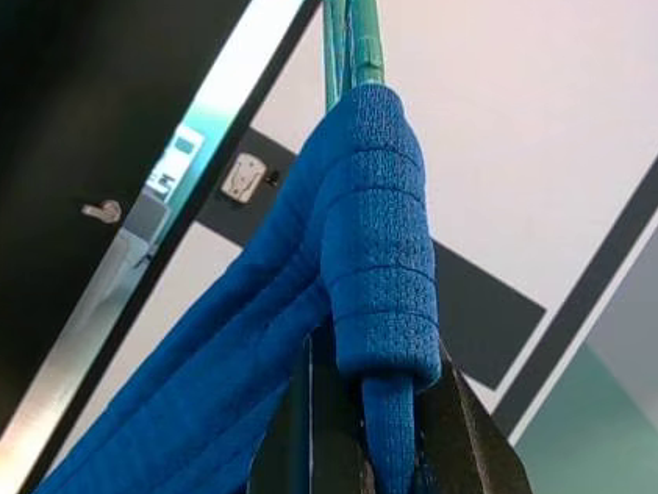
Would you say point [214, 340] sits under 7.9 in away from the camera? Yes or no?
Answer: Yes.
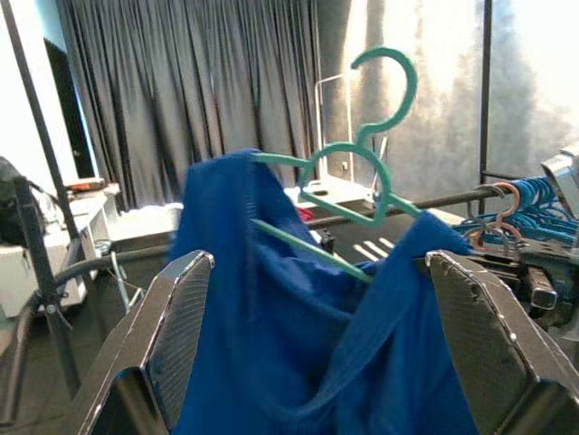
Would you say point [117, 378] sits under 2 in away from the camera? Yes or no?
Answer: No.
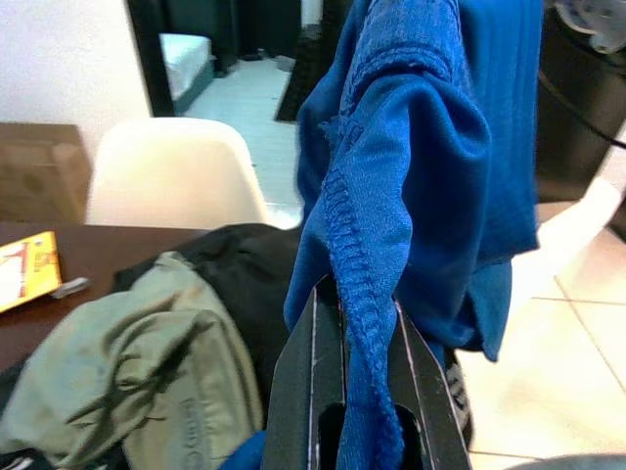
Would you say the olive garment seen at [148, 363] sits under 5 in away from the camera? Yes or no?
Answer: No.
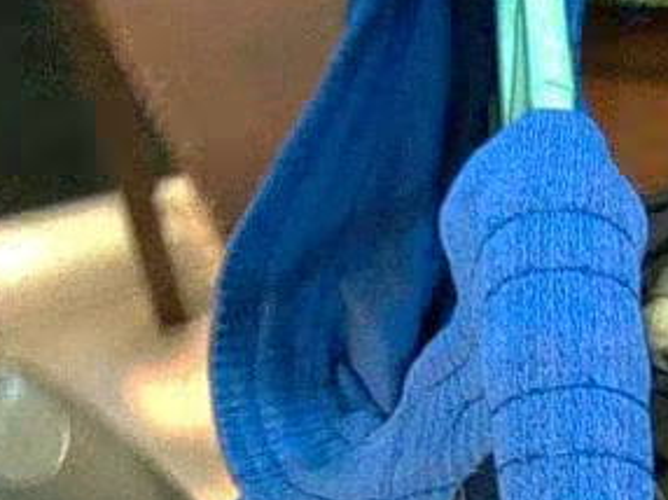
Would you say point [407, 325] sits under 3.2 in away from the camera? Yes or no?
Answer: No.
